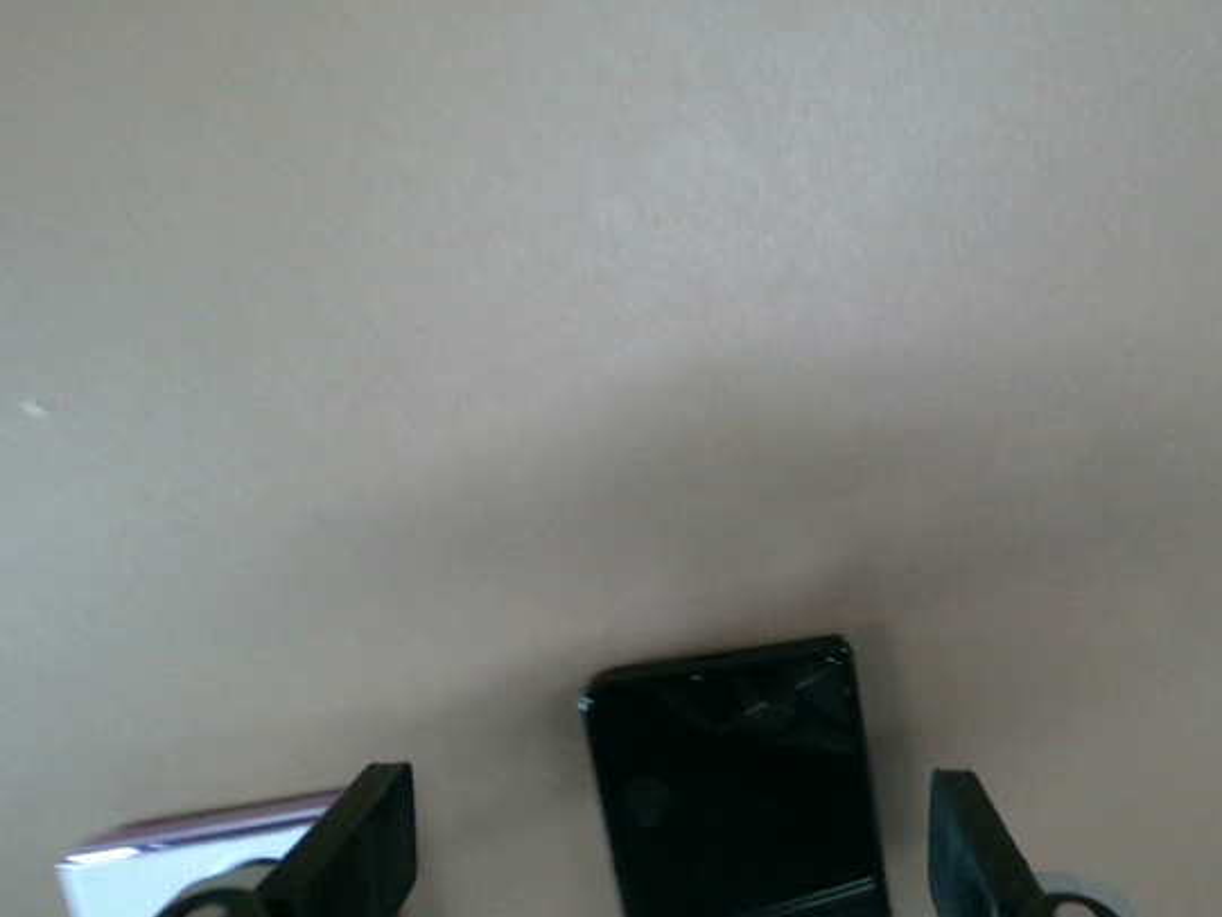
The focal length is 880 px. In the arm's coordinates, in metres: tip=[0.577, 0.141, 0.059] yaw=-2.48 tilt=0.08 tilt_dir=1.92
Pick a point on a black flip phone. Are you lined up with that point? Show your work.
Black flip phone: at (730, 757)
Going straight down, the gripper lands at: (695, 660)
Gap right in the picture ≈ 0.008 m
Gap up in the picture ≈ -0.025 m
Picture right, in the arm's axes = (cos(yaw), sin(yaw)) = (cos(-2.48), sin(-2.48)) = (-0.789, -0.614)
Picture up, in the arm's axes = (-sin(yaw), cos(yaw)) = (0.614, -0.789)
Move = gap right × picture right + gap up × picture up = 0.008 × (-0.789, -0.614) + (-0.025) × (0.614, -0.789) = (-0.022, 0.015) m
New position = tip + move = (0.577, 0.141) + (-0.022, 0.015) = (0.555, 0.156) m
Distance to move = √((-0.022)² + 0.015²) = 0.027 m
Lined up (within 0.02 m)? 0.027 ≥ 0.02, so no
